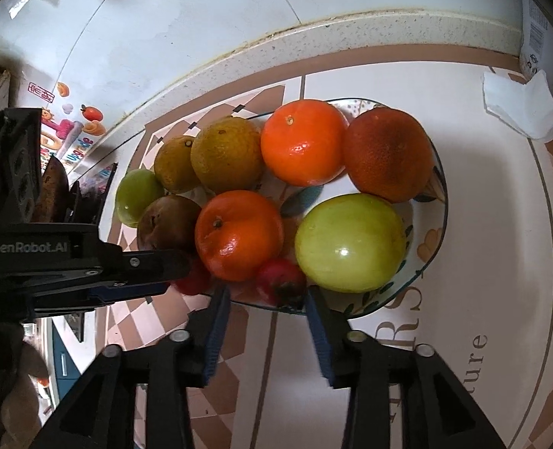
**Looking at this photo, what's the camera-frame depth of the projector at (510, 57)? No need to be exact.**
No projector in view, so I can't say.

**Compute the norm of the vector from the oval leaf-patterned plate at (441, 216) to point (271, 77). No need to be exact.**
around 247 millimetres

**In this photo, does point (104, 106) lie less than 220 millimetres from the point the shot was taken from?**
no

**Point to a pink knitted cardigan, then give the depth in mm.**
I don't see the pink knitted cardigan anywhere in the frame.

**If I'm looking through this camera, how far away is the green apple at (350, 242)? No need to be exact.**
around 99 millimetres

